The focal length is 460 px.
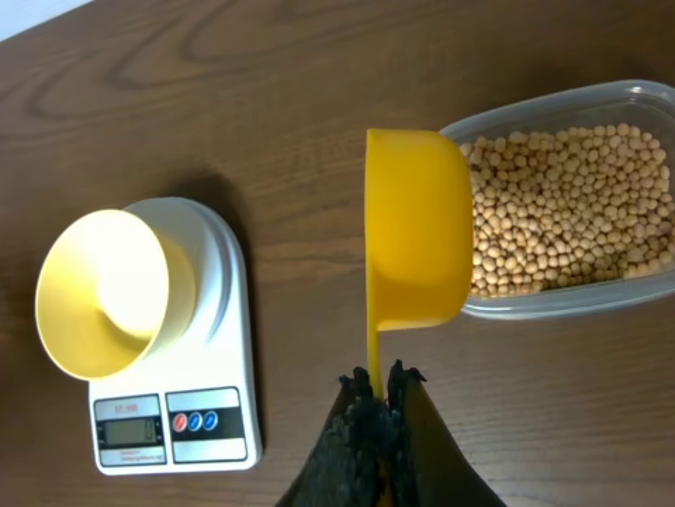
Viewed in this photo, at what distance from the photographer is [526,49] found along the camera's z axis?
1.082 ft

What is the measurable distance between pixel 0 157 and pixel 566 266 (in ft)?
1.917

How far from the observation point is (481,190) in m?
0.264

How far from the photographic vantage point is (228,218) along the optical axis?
40.2 centimetres

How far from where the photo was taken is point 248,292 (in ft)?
1.253

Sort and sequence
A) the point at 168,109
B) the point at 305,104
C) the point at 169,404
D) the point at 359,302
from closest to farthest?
1. the point at 359,302
2. the point at 169,404
3. the point at 305,104
4. the point at 168,109

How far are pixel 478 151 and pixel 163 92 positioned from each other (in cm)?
32.9

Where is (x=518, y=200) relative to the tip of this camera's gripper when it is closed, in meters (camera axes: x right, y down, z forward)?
(0.099, -0.065, 0.165)

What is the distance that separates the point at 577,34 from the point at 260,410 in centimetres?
36.9

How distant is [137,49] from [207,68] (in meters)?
0.096

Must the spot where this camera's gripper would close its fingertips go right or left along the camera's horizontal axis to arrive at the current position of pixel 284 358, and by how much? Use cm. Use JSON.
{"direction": "left", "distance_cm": 4.7}

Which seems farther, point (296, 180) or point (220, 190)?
point (220, 190)

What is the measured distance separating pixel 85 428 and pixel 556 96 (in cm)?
46.0

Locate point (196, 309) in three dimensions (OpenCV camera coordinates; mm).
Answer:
(-106, 42, 353)

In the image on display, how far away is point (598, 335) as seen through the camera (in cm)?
28.3

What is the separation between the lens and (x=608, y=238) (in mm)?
253

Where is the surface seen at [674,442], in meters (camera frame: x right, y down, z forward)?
(0.203, 0.114, 0.259)

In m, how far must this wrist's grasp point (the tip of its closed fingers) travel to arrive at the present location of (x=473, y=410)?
0.238

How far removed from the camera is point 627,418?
0.885ft

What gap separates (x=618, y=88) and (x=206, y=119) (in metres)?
0.337

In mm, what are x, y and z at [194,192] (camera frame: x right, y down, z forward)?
(-128, -55, 420)

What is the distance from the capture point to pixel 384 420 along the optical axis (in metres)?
0.079

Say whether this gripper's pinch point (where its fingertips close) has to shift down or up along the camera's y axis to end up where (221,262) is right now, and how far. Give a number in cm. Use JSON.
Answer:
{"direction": "up", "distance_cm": 2.7}

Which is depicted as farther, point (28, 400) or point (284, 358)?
point (28, 400)

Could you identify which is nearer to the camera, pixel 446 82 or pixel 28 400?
pixel 446 82

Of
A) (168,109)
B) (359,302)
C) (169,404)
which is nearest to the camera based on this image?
(359,302)

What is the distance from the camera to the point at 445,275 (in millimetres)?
108
